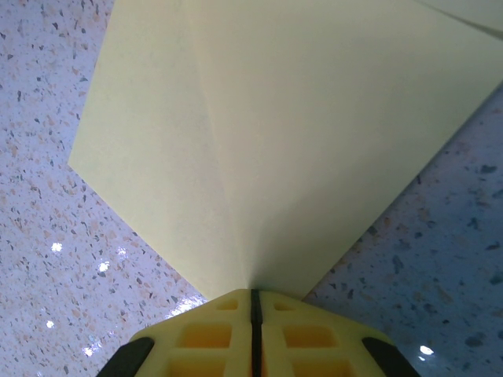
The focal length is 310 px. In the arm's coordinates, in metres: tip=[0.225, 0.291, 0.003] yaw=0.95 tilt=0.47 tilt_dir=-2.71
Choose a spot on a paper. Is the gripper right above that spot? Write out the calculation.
Paper: pixel (299, 118)
Where the gripper would land: (257, 305)
Error right in the picture ≈ 0.012 m
Error up in the picture ≈ 0.055 m
Picture right, in the arm's axes = (cos(yaw), sin(yaw)) = (cos(0.95), sin(0.95)) = (0.582, 0.813)
Picture up, in the arm's axes = (-sin(yaw), cos(yaw)) = (-0.813, 0.582)
Move = error right · picture right + error up · picture up = 0.012 · (0.582, 0.813) + 0.055 · (-0.813, 0.582) = (-0.038, 0.042) m
Goal = tip + move = (0.225, 0.291) + (-0.038, 0.042) = (0.187, 0.333) m
Distance to move = √((-0.038)² + 0.042²) = 0.057 m
Lined up (within 0.02 m)? 0.057 ≥ 0.02, so no
